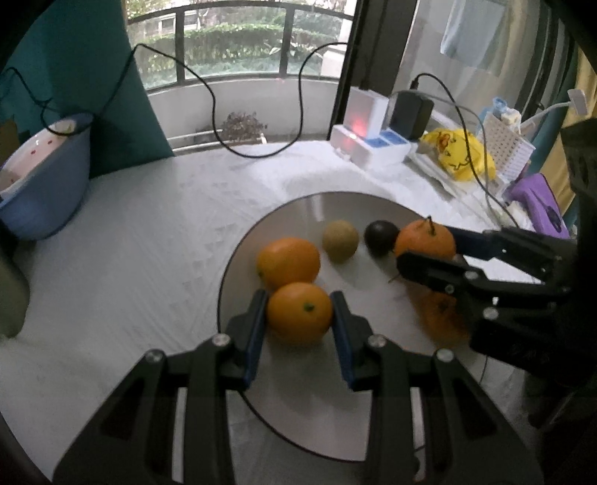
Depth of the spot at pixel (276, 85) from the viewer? about 136.5 cm
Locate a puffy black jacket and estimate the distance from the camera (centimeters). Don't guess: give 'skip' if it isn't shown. skip
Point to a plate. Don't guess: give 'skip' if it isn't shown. (239, 269)
